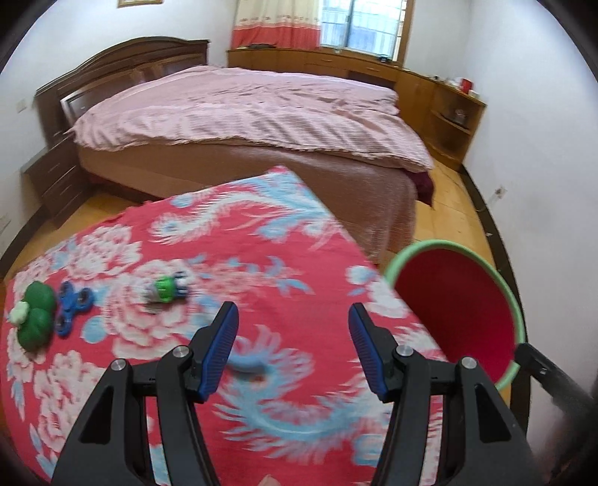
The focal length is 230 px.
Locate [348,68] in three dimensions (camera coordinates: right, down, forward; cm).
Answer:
(63.2, -213.8, 209.0)

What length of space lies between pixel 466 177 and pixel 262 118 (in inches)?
77.03

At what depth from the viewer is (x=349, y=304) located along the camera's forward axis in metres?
0.206

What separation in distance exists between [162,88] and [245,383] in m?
1.900

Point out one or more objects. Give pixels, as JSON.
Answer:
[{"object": "blue fidget spinner", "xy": [73, 300]}]

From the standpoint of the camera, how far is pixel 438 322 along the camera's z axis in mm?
390

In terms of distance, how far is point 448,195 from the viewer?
58.03 inches

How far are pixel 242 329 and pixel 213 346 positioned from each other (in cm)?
10.8

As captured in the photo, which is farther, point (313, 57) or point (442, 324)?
point (313, 57)

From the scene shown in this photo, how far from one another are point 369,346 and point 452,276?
33.2cm

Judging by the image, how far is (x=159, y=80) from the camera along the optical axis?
1300mm

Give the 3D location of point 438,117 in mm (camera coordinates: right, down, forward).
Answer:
(1493, -1356, 1783)

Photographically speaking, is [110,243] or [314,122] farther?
[314,122]

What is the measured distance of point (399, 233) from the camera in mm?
697

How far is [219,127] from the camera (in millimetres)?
681

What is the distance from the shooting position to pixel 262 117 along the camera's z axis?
674mm

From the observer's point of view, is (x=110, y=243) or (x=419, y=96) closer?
(x=110, y=243)

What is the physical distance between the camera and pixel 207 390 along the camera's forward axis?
0.211 feet
